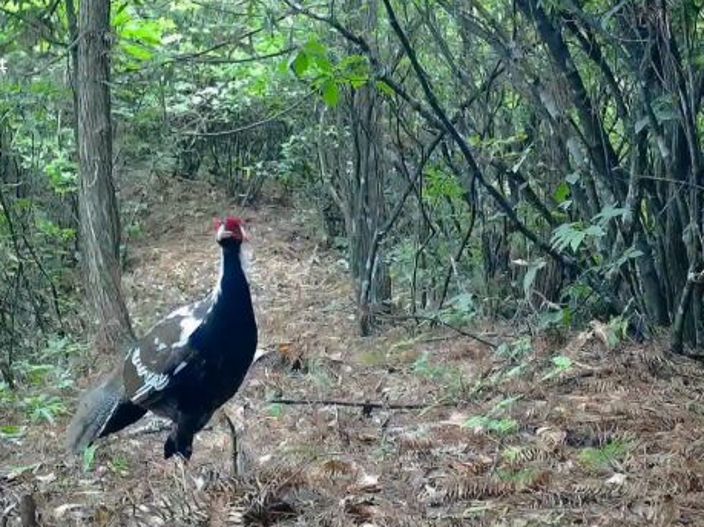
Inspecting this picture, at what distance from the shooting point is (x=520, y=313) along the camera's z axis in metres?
7.40

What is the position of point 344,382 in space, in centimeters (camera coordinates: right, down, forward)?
(-5, 77, 718)

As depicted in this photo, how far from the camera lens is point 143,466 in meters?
5.34

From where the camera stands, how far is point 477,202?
8.12m

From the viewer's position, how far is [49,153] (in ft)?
36.6

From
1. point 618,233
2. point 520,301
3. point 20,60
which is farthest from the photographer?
point 20,60

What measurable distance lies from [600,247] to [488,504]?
2.23 metres

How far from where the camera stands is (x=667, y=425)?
497 cm

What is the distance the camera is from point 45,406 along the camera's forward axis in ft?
21.1

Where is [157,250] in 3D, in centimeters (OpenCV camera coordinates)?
(-237, -16, 1348)

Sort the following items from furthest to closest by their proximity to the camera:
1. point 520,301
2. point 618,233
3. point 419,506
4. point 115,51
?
1. point 115,51
2. point 520,301
3. point 618,233
4. point 419,506

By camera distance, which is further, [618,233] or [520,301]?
[520,301]

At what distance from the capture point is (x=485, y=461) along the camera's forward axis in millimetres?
4729

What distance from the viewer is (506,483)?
440cm

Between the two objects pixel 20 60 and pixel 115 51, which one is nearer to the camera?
pixel 115 51

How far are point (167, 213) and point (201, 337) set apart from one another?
9.89 m

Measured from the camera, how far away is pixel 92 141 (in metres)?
7.79

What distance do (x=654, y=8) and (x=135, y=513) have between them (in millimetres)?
3206

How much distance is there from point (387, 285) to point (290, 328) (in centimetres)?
97

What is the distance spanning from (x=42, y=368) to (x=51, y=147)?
408cm

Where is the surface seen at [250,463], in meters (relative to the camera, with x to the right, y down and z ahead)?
(-0.46, 0.90, 4.97)

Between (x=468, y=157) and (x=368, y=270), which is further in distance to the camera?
(x=368, y=270)

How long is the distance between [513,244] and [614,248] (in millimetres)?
2199
